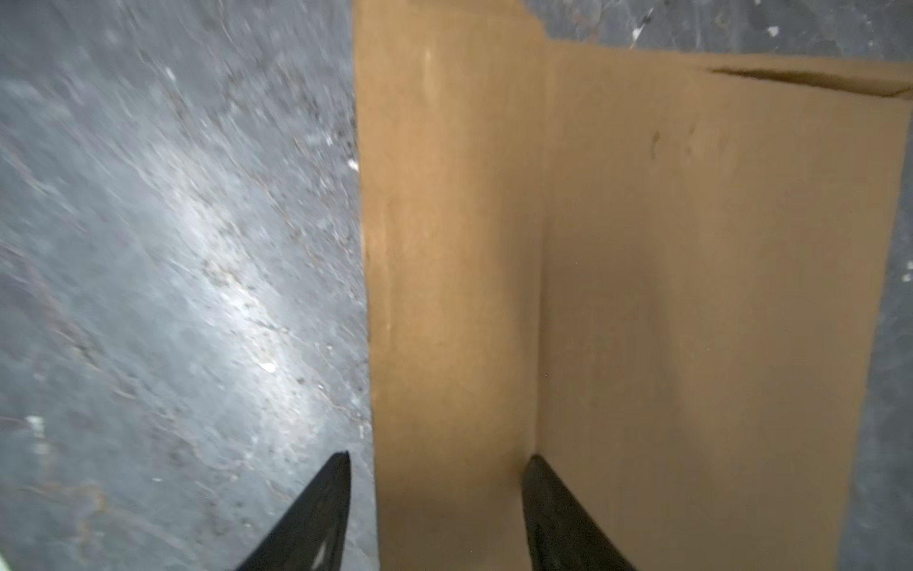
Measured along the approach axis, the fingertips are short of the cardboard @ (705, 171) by 5.1 cm.
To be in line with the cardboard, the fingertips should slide 9.3 cm to the right.
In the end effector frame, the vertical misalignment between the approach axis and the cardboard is 7.1 cm up.
